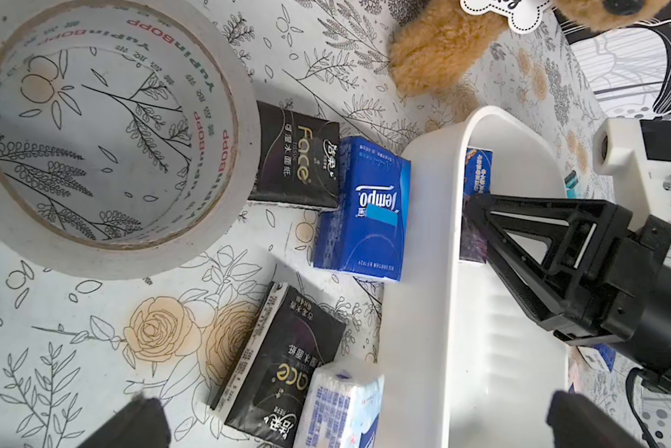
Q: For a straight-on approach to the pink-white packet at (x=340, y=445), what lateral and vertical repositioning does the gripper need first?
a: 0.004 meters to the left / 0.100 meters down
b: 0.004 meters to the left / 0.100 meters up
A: a: 0.004 meters to the left / 0.100 meters down
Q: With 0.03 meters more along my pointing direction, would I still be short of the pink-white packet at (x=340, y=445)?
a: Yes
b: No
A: a: Yes
